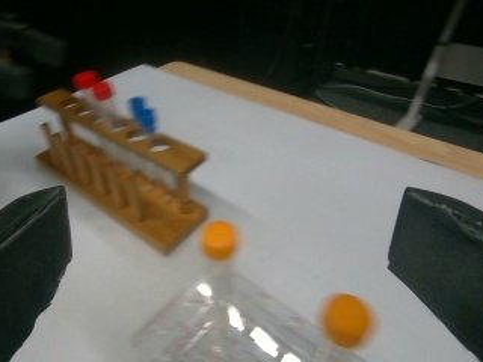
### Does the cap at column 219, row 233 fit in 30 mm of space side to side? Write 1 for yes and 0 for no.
1

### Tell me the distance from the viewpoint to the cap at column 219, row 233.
It's roughly 0.180 m from the lens.

